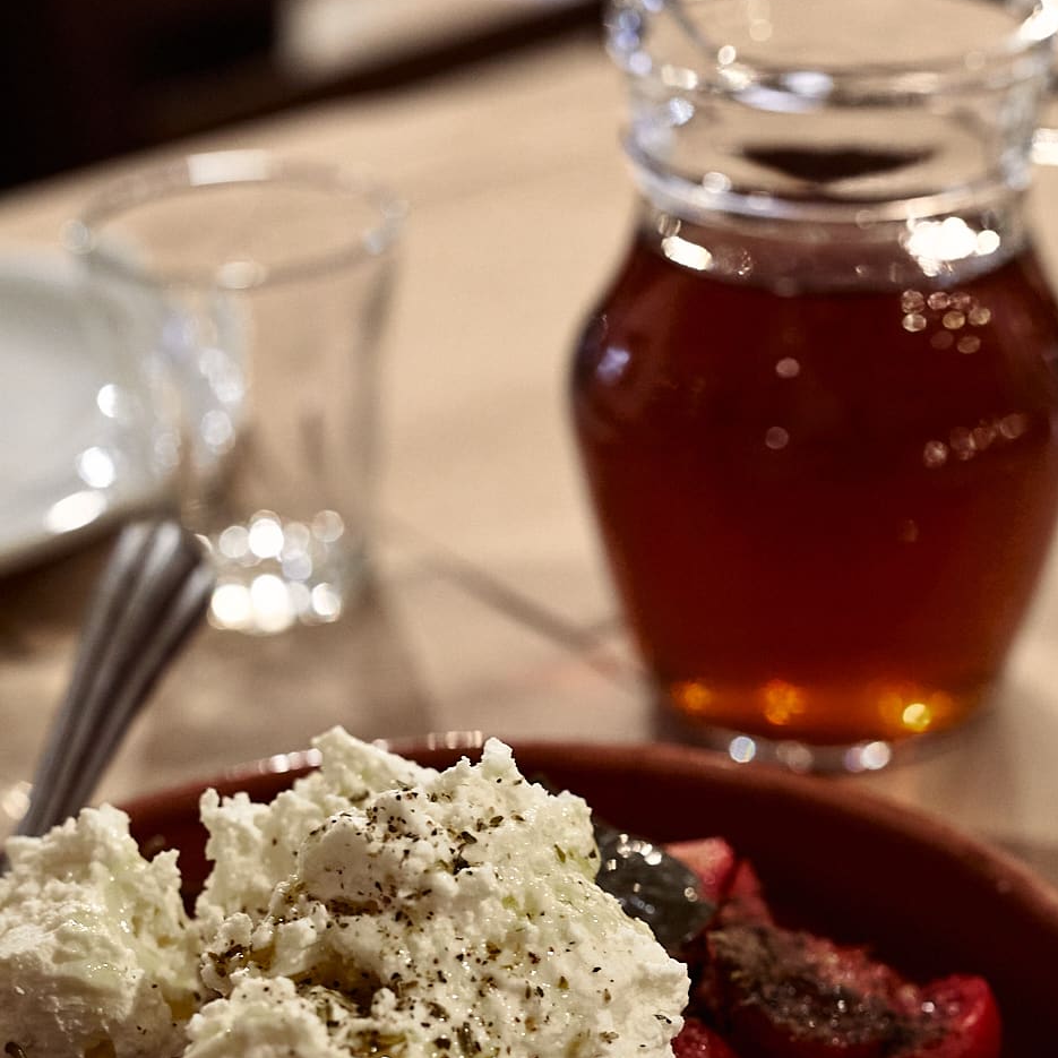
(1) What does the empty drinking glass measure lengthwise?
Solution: 9.9 cm
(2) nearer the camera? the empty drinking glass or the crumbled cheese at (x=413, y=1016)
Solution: the crumbled cheese
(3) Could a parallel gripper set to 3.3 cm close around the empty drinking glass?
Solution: no
